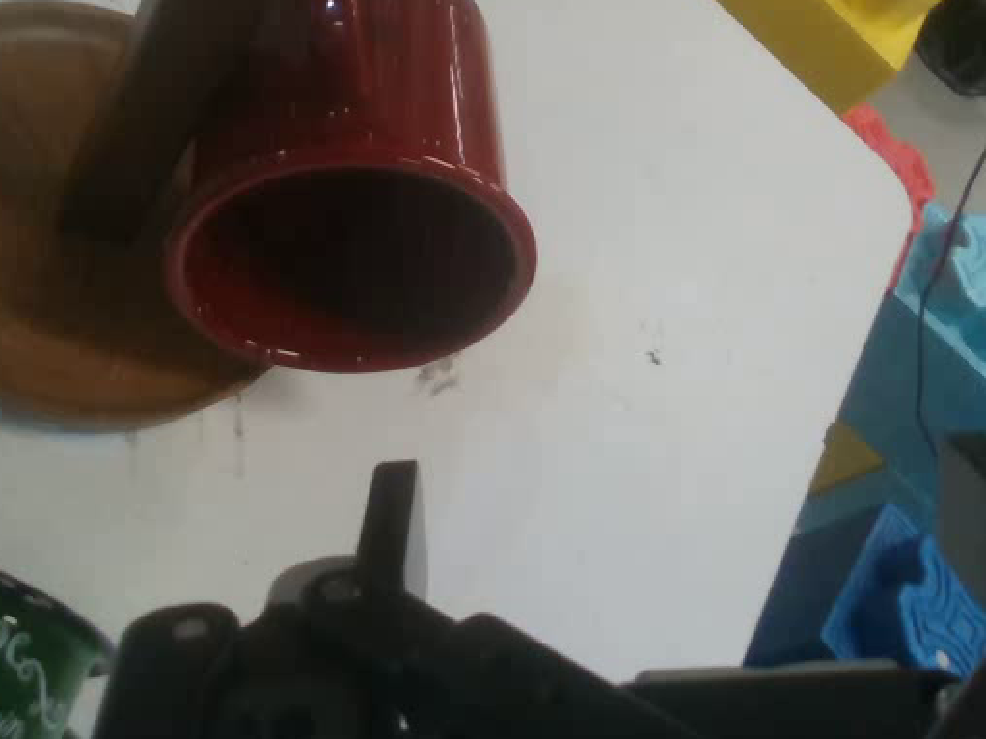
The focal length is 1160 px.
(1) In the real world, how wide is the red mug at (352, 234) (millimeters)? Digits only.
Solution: 92
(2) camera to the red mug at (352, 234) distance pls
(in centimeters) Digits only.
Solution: 38.7
